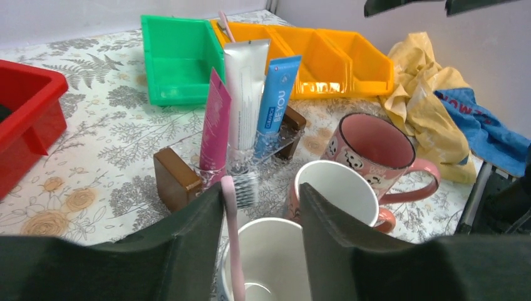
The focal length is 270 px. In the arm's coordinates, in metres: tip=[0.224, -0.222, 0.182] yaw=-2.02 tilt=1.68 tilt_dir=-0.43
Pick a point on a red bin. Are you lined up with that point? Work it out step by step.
Red bin: pixel (34, 86)
Where the gripper would land if lowered vertically: (230, 295)
Offset right in the image ≈ -0.260 m
Offset up in the image ≈ 0.190 m
Image right, in the arm's axes = (cos(yaw), sin(yaw)) = (cos(-2.02), sin(-2.02)) = (-0.434, -0.901)
Image up, in the arm's axes = (-sin(yaw), cos(yaw)) = (0.901, -0.434)
Move = offset right * image right + offset up * image up = -0.260 * (-0.434, -0.901) + 0.190 * (0.901, -0.434) = (0.284, 0.152) m
New position = tip + move = (0.224, -0.222) + (0.284, 0.152) = (0.508, -0.070) m
Distance to move = sqrt(0.284^2 + 0.152^2) = 0.322 m
Lined up (within 0.02 m)? 0.322 >= 0.02, so no
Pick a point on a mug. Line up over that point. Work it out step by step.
Mug: pixel (369, 145)
Where the gripper would land if lowered vertically: (230, 295)
Offset right in the image ≈ 0.148 m
Offset up in the image ≈ 0.150 m
Image right, in the arm's axes = (cos(yaw), sin(yaw)) = (cos(-2.02), sin(-2.02)) = (-0.434, -0.901)
Image up, in the arm's axes = (-sin(yaw), cos(yaw)) = (0.901, -0.434)
Move = offset right * image right + offset up * image up = 0.148 * (-0.434, -0.901) + 0.150 * (0.901, -0.434) = (0.071, -0.198) m
New position = tip + move = (0.224, -0.222) + (0.071, -0.198) = (0.295, -0.420) m
Distance to move = sqrt(0.071^2 + (-0.198)^2) = 0.210 m
Lined up already (within 0.02 m)? 0.210 >= 0.02, so no
